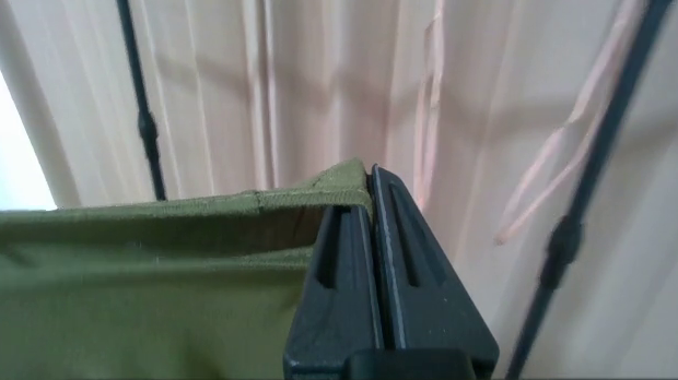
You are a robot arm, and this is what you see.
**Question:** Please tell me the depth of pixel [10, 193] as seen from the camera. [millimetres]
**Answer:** Estimated at 1441 millimetres.

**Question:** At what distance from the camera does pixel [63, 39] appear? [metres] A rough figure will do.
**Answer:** It's 0.91 metres away.

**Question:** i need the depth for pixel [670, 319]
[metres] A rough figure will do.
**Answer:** It's roughly 0.74 metres from the lens.

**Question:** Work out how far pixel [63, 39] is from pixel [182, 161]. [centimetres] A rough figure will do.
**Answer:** Around 42 centimetres.

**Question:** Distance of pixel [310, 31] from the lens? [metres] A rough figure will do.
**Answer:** It's roughly 0.70 metres from the lens.

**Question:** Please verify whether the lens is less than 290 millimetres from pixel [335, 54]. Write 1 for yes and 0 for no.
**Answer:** 0

